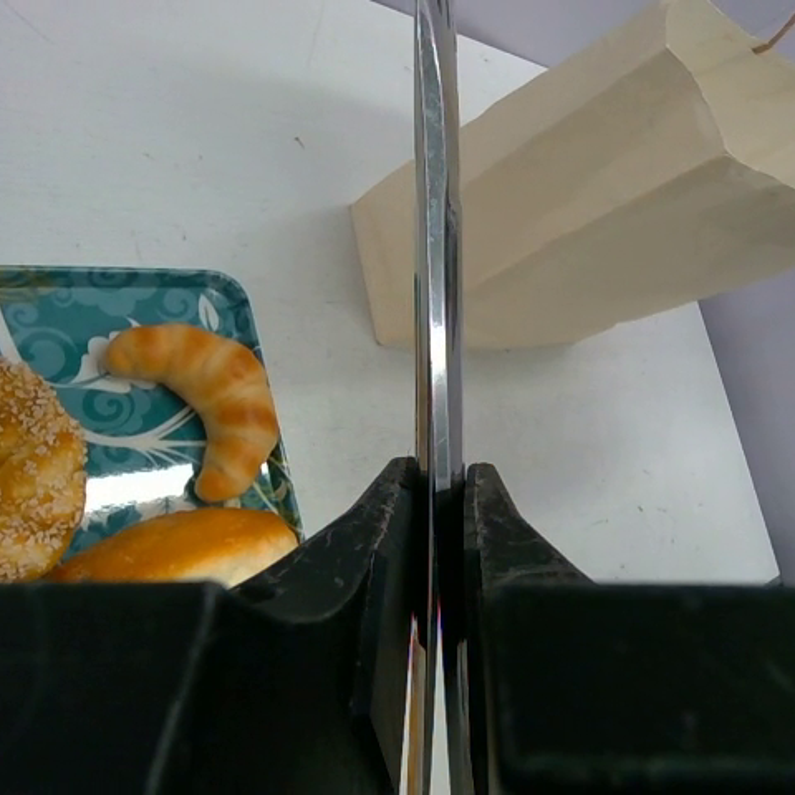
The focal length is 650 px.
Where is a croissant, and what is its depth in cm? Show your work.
Location: (202, 365)
Opposite edges: (154, 325), (259, 471)
Size in the image = sqrt((259 - 154)**2 + (471 - 325)**2) = 180 px
Actual size ~ 10.7 cm
Depth = focal length * actual size / size in the image = 650 * 10.7 / 180 = 38.6 cm
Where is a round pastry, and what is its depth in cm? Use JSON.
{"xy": [19, 448], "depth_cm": 28.3}
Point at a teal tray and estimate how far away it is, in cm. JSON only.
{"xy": [52, 318], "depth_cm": 37.2}
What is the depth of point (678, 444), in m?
0.788
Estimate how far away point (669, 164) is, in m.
0.327
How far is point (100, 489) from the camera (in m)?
0.366
